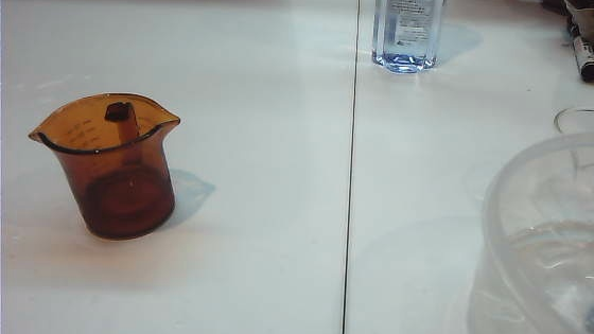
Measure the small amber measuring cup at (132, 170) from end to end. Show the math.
True span: about 7.8 cm
Endpoints: (85, 98), (164, 220)
Span in the image = sqrt((164 - 85)^2 + (220 - 98)^2) = 145 px
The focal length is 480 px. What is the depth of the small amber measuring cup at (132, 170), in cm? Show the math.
Depth = focal length * true span / span in the image = 480 * 7.8 / 145 = 25.8 cm
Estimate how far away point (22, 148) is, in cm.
33.1
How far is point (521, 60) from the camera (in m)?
0.466
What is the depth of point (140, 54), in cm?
44.9
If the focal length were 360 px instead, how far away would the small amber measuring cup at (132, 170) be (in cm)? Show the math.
Depth = focal length * true span / span in the image = 360 * 7.8 / 145 = 19.4 cm
